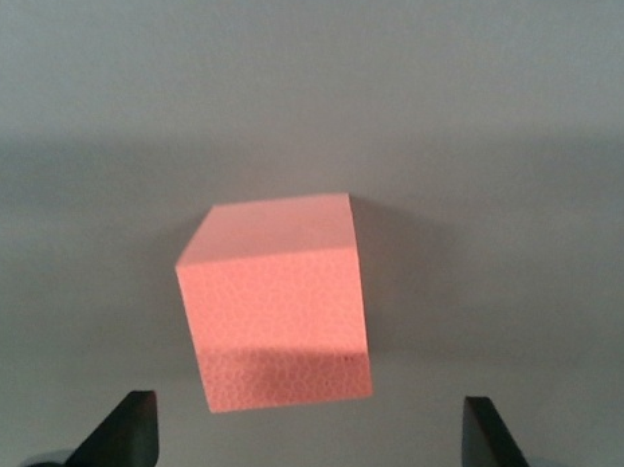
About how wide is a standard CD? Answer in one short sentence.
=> A standard CD is about 12 centimetres across.
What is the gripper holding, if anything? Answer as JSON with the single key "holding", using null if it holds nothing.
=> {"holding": null}
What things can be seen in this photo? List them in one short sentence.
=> There is a pinkish-orange block on a plain grey surface, with two dark gripper fingertips at the bottom edge.
What's the remaining forward stroke to the orange block at (277, 298)? A rough figure will do. Don't use digits.
=> One centimetre.
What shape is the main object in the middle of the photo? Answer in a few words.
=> A cube
In the image from the wrist camera, what shift lines the gripper up on the orange block at (277, 298)? A rough figure will do. Don't use digits.
=> Left by one centimetre, up by four centimetres.
